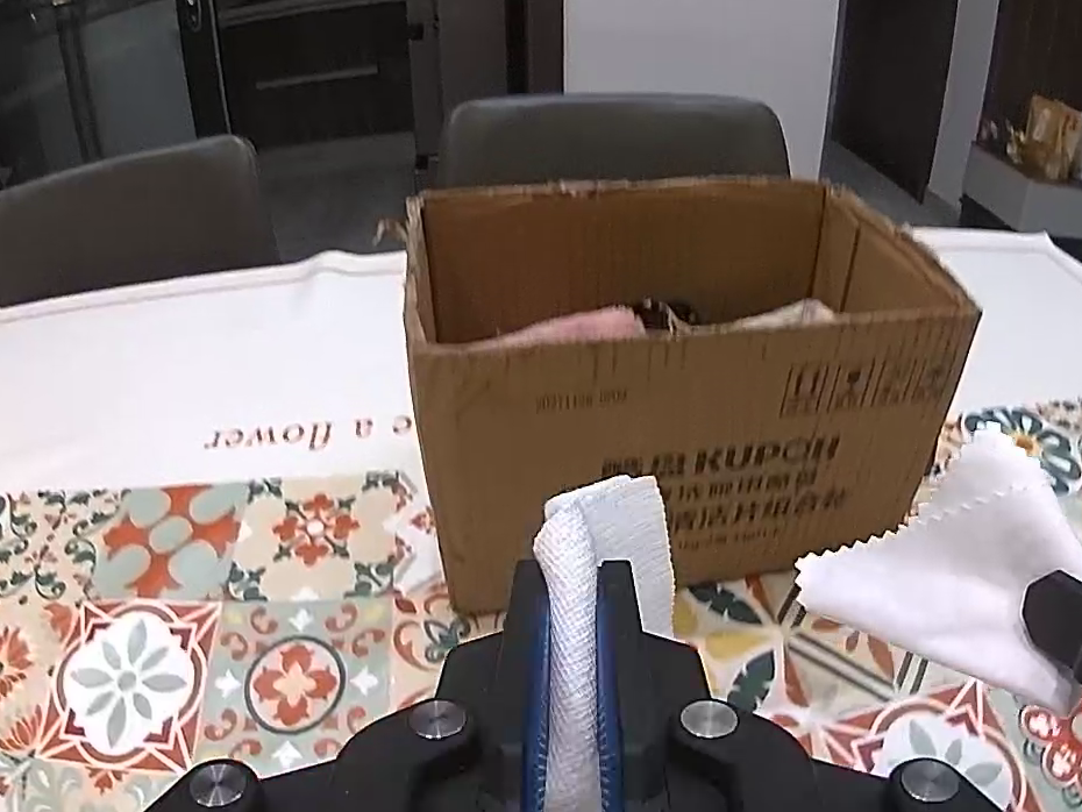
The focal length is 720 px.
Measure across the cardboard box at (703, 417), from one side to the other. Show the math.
Physical span ≈ 20.4 cm
Edge pixels: (672, 182), (725, 577)
Span in pixels = √((725 - 672)² + (577 - 182)²) = 399 px
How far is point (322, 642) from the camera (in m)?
0.312
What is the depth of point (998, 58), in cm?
208.7
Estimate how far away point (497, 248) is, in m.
0.366
